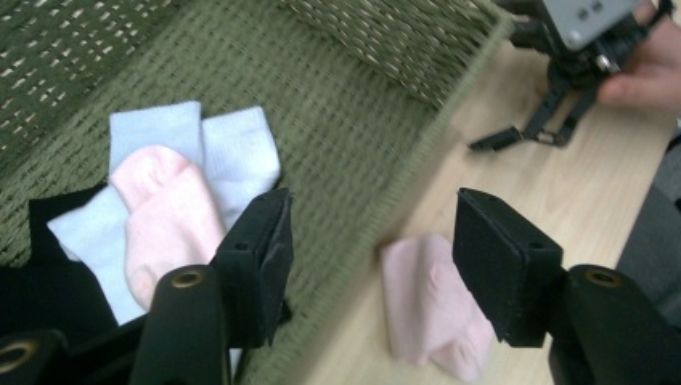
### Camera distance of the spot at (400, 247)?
27.8 cm

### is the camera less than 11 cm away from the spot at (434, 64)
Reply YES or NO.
NO

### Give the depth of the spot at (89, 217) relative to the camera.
22.9 cm

